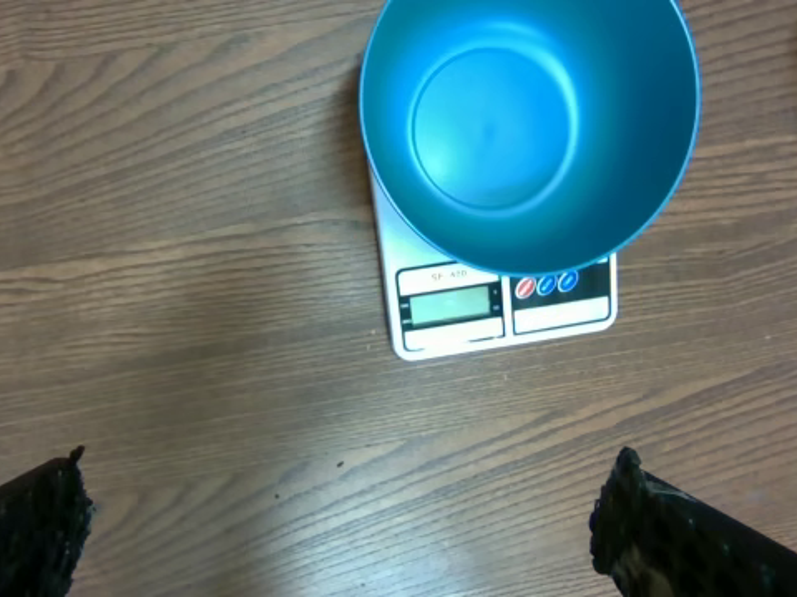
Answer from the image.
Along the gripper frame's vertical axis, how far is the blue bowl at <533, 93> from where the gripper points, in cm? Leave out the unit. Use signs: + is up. 4.1
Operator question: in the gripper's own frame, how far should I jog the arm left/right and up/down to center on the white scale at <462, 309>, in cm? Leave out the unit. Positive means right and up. 7.1, -8.8
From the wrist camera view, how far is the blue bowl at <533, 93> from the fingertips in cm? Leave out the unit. 29.7
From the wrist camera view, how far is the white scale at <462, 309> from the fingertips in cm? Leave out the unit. 26.6
